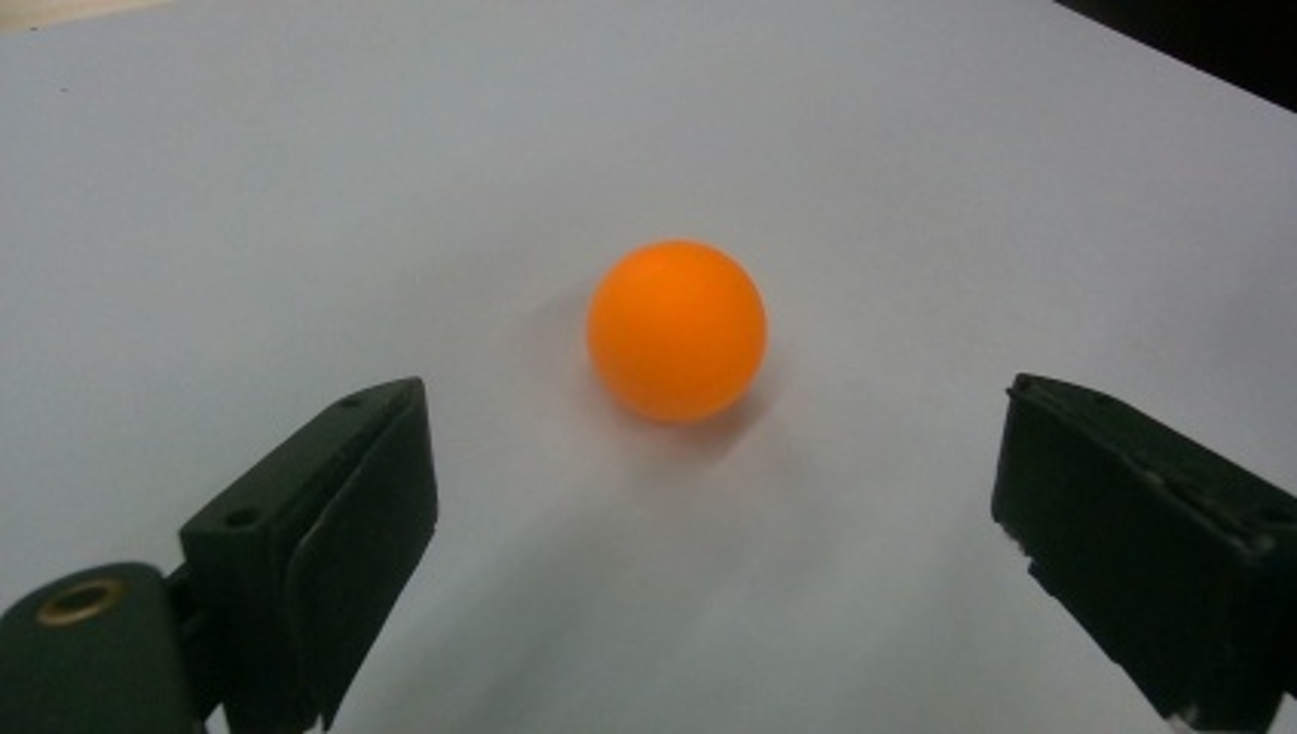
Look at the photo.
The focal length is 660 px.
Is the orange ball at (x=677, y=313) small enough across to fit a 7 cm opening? Yes
